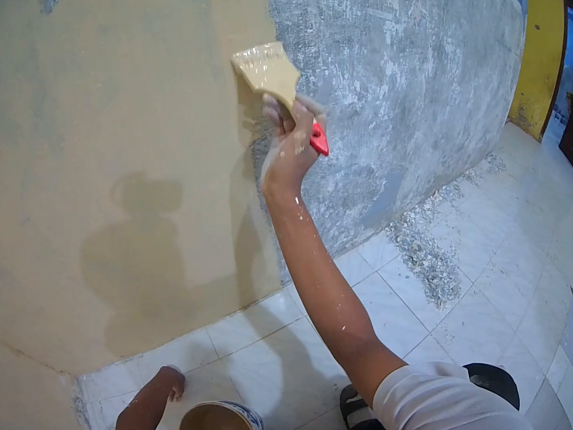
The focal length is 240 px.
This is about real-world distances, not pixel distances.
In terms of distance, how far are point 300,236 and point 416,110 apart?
53.7cm

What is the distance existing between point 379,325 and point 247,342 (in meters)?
0.413

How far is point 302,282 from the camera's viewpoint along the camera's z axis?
1.053ft

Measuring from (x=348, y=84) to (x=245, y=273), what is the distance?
516 mm

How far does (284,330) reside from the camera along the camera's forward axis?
68.4 cm

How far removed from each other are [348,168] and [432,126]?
38.4 centimetres

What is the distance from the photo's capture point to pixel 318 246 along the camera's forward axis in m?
0.310

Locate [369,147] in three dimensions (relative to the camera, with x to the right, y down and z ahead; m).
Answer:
(0.204, -0.169, 0.563)

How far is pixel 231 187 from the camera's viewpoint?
43.2 centimetres

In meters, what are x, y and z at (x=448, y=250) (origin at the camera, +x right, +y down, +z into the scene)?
(0.649, 0.139, 0.813)

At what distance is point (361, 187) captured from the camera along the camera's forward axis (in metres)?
0.649

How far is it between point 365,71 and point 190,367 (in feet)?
2.953

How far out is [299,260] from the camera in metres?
0.315

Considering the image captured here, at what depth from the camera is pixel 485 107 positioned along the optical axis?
0.810 metres

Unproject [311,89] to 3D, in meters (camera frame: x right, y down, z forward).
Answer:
(0.044, -0.221, 0.387)

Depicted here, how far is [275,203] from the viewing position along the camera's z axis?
30.5 centimetres

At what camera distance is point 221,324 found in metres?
0.706

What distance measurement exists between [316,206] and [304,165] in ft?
1.055

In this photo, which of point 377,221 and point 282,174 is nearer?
point 282,174

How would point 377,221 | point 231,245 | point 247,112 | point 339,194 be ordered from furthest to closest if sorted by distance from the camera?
point 377,221, point 339,194, point 231,245, point 247,112

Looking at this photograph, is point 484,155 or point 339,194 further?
point 484,155

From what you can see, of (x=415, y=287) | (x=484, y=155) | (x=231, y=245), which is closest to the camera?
(x=231, y=245)
